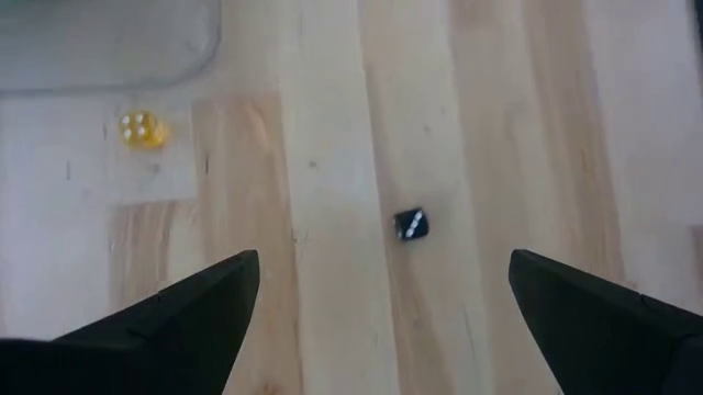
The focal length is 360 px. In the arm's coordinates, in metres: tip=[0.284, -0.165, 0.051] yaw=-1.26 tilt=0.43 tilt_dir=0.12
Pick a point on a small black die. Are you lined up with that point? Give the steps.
Small black die: pixel (411, 224)
Going straight down, the gripper lands at: (364, 249)
Gap right in the image ≈ 0.020 m
Gap up in the image ≈ 0.013 m
Image right, in the arm's axes = (cos(yaw), sin(yaw)) = (cos(-1.26), sin(-1.26)) = (0.306, -0.952)
Image up, in the arm's axes = (-sin(yaw), cos(yaw)) = (0.952, 0.306)
Move = gap right * image right + gap up * image up = 0.020 * (0.306, -0.952) + 0.013 * (0.952, 0.306) = (0.018, -0.015) m
New position = tip + move = (0.284, -0.165) + (0.018, -0.015) = (0.302, -0.180) m
Length of the move = sqrt(0.018^2 + (-0.015)^2) = 0.023 m
Lined up (within 0.02 m)? 0.023 >= 0.02, so no
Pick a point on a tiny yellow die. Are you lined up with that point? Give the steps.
Tiny yellow die: pixel (143, 130)
Going straight down, the gripper lands at: (364, 249)
Gap right in the image ≈ -0.105 m
Gap up in the image ≈ 0.057 m
Image right, in the arm's axes = (cos(yaw), sin(yaw)) = (cos(-1.26), sin(-1.26)) = (0.306, -0.952)
Image up, in the arm's axes = (-sin(yaw), cos(yaw)) = (0.952, 0.306)
Move = gap right * image right + gap up * image up = -0.105 * (0.306, -0.952) + 0.057 * (0.952, 0.306) = (0.022, 0.117) m
New position = tip + move = (0.284, -0.165) + (0.022, 0.117) = (0.306, -0.048) m
Length of the move = sqrt(0.022^2 + 0.117^2) = 0.119 m
Lined up (within 0.02 m)? 0.119 >= 0.02, so no
